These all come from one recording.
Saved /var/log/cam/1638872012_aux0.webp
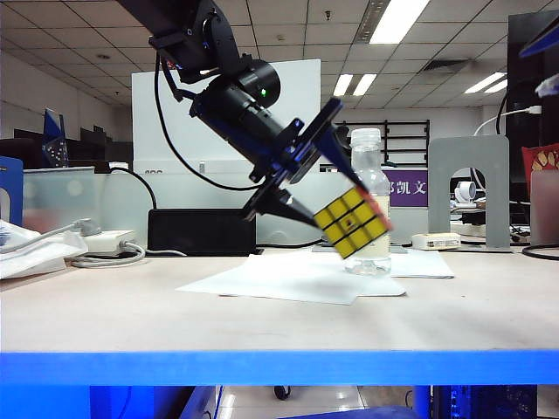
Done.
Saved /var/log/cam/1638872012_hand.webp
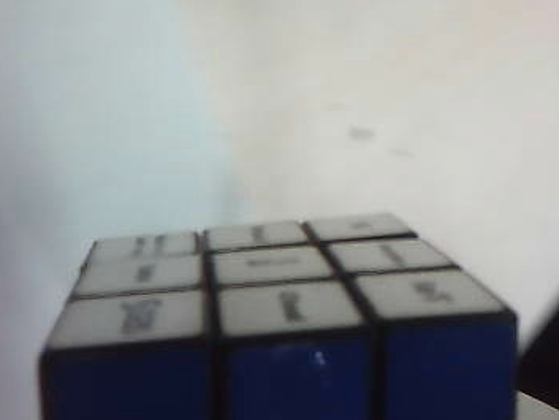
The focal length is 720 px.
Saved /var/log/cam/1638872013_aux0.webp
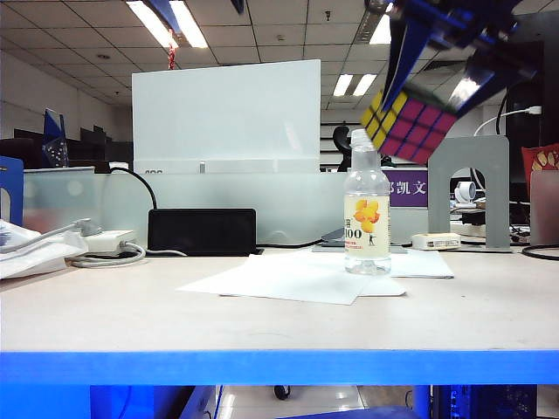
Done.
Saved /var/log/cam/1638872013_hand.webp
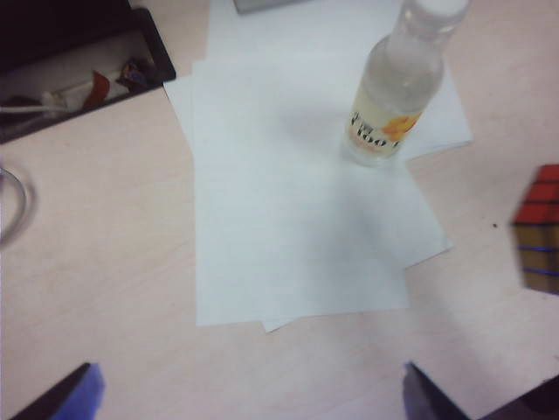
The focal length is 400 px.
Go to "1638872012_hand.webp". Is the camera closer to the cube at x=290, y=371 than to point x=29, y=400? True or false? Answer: true
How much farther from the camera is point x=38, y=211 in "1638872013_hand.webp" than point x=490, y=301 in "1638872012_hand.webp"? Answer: 32 cm
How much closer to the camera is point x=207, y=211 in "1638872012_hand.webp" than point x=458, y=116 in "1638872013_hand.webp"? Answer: 26 cm
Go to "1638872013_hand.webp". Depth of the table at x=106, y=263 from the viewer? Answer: approx. 40 cm
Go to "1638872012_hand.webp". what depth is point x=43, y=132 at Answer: approx. 17 cm
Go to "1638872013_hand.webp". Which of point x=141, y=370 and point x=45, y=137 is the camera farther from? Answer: point x=45, y=137
